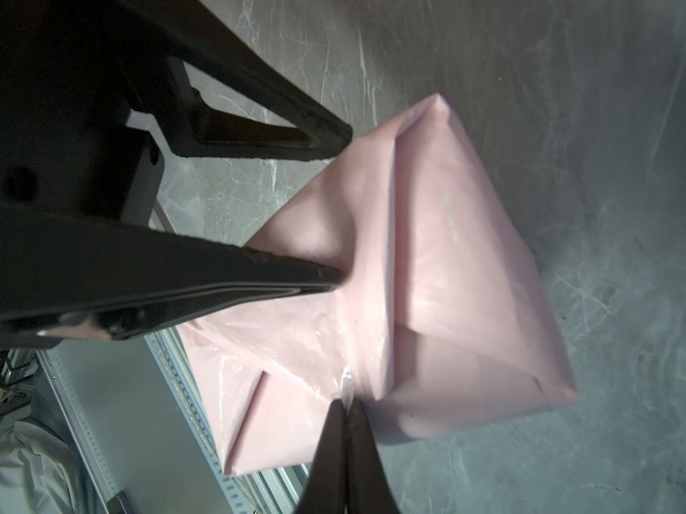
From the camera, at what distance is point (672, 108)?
0.452ft

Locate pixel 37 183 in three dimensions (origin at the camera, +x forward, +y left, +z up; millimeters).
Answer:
(68, 72, 16)

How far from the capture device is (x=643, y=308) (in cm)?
15.7

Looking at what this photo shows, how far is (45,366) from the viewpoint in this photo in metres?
0.633

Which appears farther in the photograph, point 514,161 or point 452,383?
point 514,161

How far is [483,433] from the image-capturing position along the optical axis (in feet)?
0.695

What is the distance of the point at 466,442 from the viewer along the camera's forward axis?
0.219m

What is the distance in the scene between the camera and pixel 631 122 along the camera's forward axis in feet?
0.477

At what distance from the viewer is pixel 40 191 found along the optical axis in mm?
69

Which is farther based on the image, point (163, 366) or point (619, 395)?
point (163, 366)

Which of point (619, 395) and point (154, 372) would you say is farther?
point (154, 372)

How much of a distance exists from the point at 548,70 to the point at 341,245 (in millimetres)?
163

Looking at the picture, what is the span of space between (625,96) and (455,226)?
155 millimetres

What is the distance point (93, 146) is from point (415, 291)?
0.341 feet

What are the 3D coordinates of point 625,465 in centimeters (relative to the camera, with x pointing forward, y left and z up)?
(17.4, -17.0, -11.7)

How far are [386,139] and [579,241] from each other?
155 mm

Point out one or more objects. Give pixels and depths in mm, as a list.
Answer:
- paper (456,267): 71 mm

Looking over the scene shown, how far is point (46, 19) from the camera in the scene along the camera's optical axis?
0.065 meters
